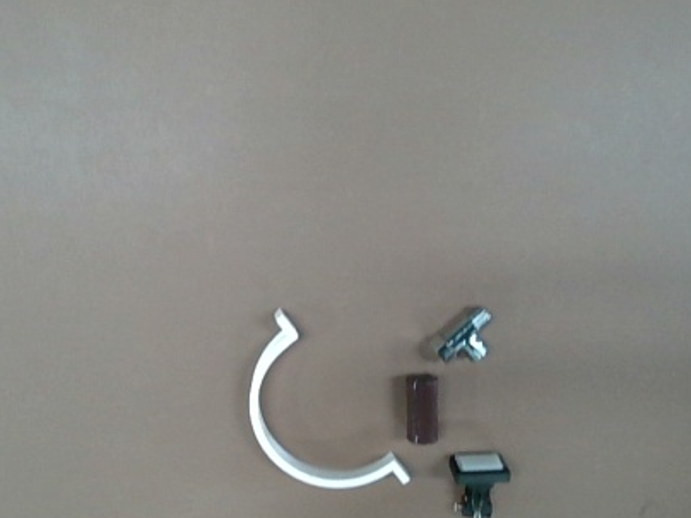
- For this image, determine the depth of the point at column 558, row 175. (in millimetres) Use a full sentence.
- The estimated depth of the point at column 558, row 175 from the camera is 614 mm.
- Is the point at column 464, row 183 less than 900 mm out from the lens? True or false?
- true
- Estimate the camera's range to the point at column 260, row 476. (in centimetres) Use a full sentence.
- The camera is separated from the point at column 260, row 476 by 62.1 cm.
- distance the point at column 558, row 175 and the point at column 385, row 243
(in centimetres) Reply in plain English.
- Straight-line distance, the point at column 558, row 175 to the point at column 385, row 243: 16.6 cm.
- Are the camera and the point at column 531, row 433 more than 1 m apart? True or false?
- false
